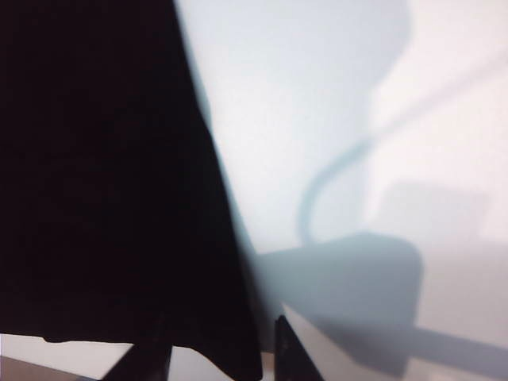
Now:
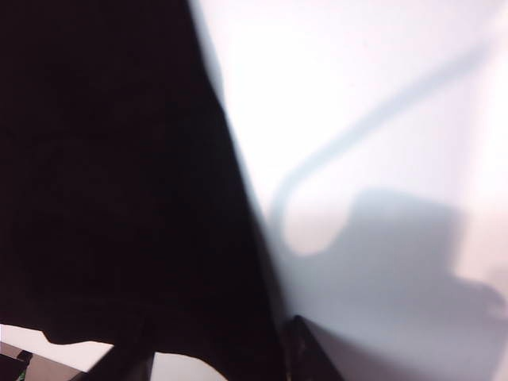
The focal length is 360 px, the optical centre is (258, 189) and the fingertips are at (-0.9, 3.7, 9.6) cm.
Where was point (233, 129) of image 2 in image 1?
[220, 153]
